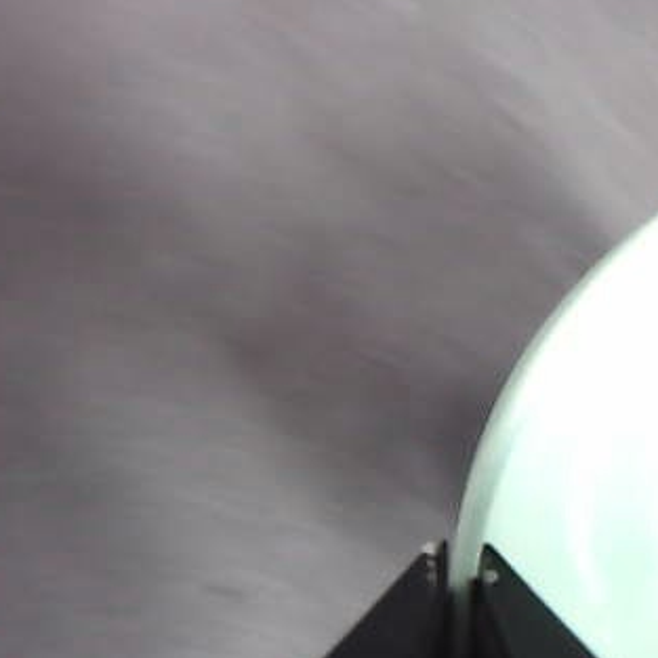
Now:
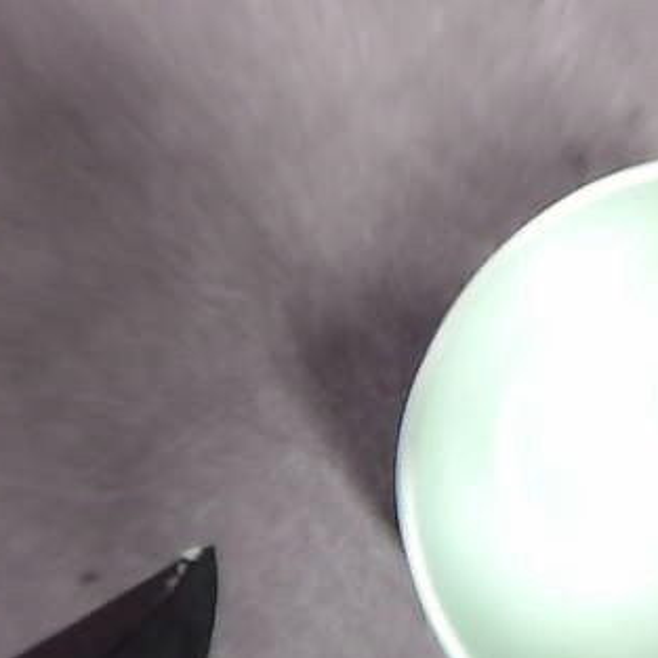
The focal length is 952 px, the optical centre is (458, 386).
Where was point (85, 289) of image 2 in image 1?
[256, 324]
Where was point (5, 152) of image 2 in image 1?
[204, 193]
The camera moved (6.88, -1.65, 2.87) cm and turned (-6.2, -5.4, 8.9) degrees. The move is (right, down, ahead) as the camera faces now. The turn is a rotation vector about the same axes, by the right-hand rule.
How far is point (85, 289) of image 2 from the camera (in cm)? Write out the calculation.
Same point in image 1: (256, 324)
Lens distortion: small
With the camera's turn undone = (256, 324) rotated by (6.2, 5.4, -8.9) degrees = (331, 247)
Shift in x = 331 - 85 = 246 px
Pixels from centre = 331 - 458 = -127 px
Depth = (focal length * move right - pixels from centre * move ahead) / shift = (952 * 6.88 - (-127) * 2.87) / 246 = (6549.76 - (-364.49)) / 246 = 6914.25 / 246 = 28.1 cm
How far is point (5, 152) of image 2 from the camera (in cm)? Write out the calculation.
Same point in image 1: (204, 193)
Lens distortion: small
With the camera's turn undone = (204, 193) rotated by (6.2, 5.4, -8.9) degrees = (258, 124)
Shift in x = 258 - 5 = 253 px
Pixels from centre = 258 - 458 = -200 px
Depth = (focal length * move right - pixels from centre * move ahead) / shift = (952 * 6.88 - (-200) * 2.87) / 253 = (6549.76 - (-574)) / 253 = 7123.76 / 253 = 28.2 cm
